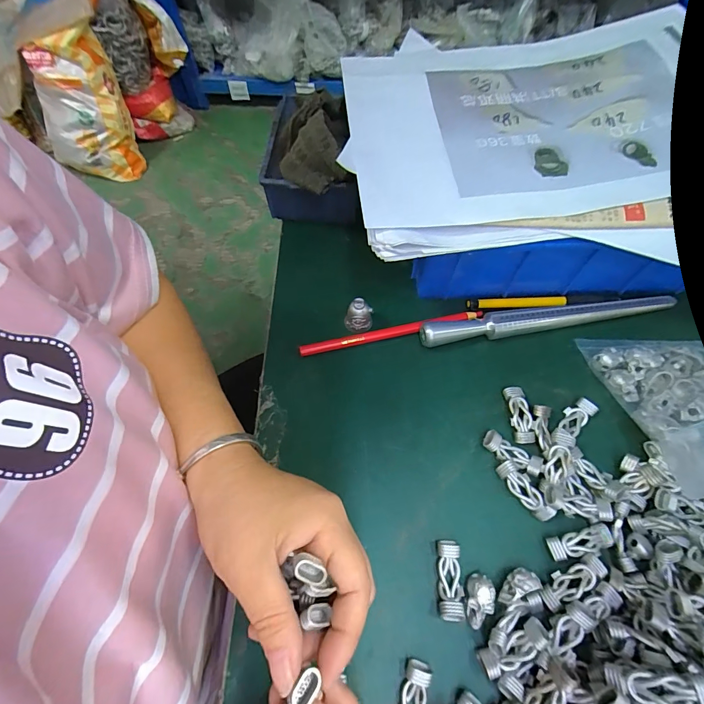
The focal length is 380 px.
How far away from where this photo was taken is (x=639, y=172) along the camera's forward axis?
0.277m

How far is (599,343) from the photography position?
13.11 inches

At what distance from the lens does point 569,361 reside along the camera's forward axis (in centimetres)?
33.0

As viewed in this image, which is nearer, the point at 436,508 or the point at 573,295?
the point at 436,508

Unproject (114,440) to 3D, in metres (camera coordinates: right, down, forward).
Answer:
(-0.107, 0.040, 0.169)

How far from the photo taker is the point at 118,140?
1.769 metres

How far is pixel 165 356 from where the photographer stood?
25.0 cm

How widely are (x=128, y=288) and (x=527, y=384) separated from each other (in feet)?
1.023

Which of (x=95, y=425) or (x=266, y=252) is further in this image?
(x=266, y=252)

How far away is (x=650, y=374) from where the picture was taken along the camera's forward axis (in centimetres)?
30.9

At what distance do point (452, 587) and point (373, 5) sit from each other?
5.868 feet

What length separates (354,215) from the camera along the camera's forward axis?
1.269 feet

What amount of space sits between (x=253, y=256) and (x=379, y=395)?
121.8 cm

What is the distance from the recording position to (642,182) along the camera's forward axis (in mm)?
270

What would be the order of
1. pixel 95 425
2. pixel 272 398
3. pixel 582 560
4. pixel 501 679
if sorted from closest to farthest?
pixel 95 425, pixel 501 679, pixel 582 560, pixel 272 398

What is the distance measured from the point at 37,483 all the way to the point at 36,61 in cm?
243.2

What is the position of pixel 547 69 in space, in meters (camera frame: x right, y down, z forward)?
(0.175, -0.253, 0.337)

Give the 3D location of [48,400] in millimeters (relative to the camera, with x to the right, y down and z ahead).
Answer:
(-117, 19, 144)

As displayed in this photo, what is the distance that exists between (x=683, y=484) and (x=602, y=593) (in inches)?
4.08

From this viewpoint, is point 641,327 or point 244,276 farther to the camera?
point 244,276

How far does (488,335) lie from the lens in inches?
13.02

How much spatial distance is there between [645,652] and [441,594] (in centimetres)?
11.6

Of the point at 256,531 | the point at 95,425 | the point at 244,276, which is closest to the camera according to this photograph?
the point at 95,425
